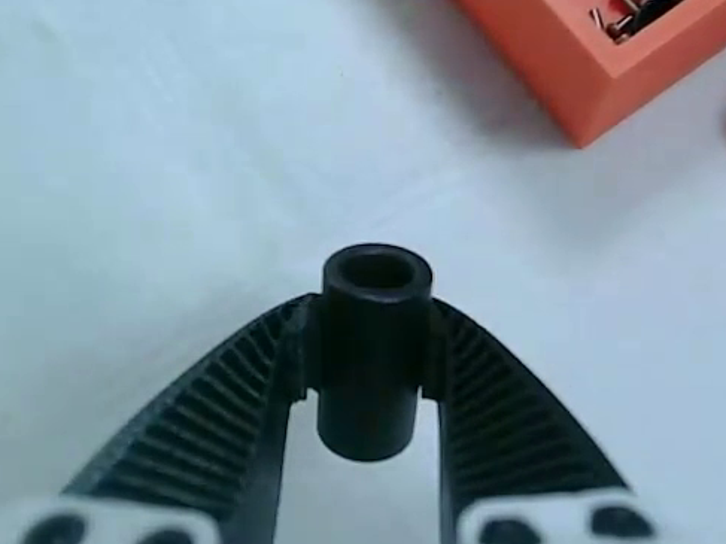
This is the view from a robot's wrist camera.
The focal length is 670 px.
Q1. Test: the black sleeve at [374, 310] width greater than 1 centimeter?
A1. yes

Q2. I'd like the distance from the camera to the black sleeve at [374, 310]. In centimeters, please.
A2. The depth is 11.8 centimeters.

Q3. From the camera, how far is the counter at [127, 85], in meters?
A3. 0.216 meters.

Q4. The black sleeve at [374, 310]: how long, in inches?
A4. 1.7 inches.

